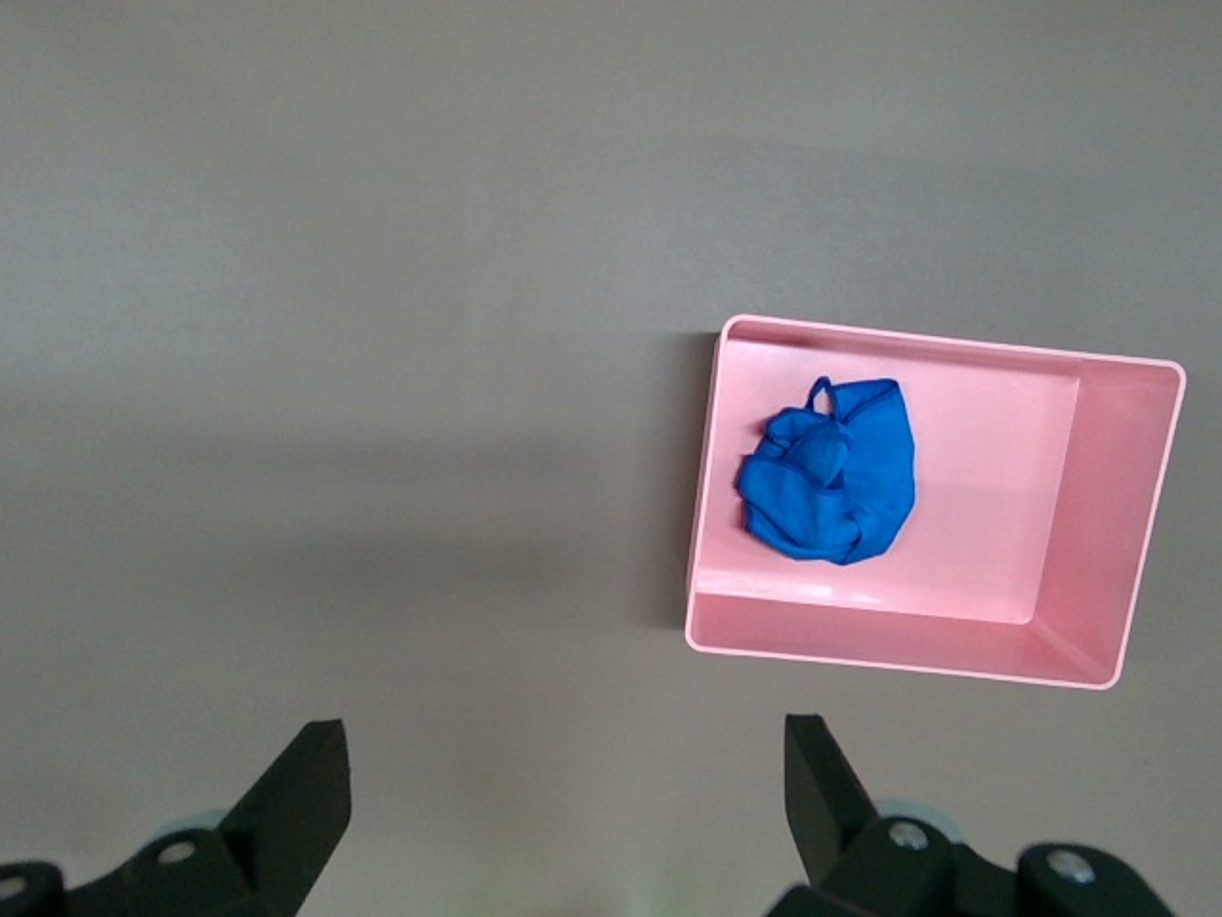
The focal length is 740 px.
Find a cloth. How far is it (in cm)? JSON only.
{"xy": [825, 486], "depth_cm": 57.8}
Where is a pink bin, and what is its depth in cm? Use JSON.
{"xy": [1007, 577], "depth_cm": 63.2}
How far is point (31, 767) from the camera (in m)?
0.674
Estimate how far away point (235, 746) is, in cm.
66.9
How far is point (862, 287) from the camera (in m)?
0.595
